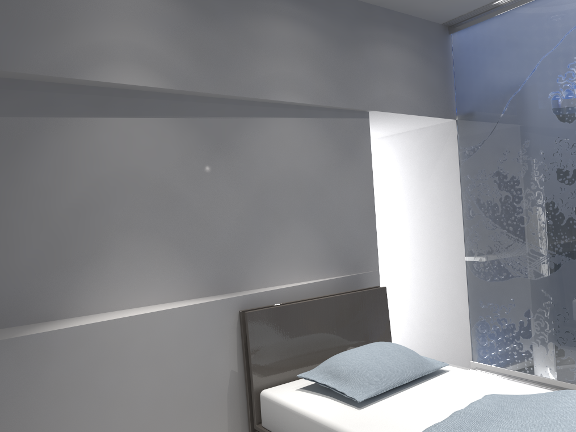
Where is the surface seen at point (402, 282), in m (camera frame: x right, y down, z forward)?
(1.04, 0.61, 4.60)

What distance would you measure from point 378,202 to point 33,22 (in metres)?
3.33

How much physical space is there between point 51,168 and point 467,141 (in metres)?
2.99

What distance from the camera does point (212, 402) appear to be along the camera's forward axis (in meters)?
2.55

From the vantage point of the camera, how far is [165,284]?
103 inches

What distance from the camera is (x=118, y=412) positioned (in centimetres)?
223

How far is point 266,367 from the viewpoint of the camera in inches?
105

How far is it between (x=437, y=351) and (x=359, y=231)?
1.61 meters

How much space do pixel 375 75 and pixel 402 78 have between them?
0.29m

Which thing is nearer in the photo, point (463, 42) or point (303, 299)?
point (303, 299)

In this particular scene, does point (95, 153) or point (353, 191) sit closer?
point (95, 153)

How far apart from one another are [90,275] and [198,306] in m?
0.54

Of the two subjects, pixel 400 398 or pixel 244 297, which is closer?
pixel 400 398

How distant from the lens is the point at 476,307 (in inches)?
155

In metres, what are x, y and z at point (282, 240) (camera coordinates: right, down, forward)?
(-0.03, 0.15, 3.04)

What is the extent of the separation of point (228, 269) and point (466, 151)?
2.21m

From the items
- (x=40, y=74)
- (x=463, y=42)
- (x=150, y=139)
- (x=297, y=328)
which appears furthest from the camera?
(x=463, y=42)

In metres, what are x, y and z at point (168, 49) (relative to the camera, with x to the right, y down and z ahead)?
(-0.61, -0.85, 2.59)

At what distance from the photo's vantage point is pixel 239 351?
268cm

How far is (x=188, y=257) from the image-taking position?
8.81ft

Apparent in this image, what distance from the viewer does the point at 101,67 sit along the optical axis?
2380 mm

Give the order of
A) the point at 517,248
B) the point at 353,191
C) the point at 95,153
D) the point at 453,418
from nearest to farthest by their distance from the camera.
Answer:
the point at 453,418
the point at 95,153
the point at 353,191
the point at 517,248

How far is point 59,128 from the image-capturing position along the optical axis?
2346 mm
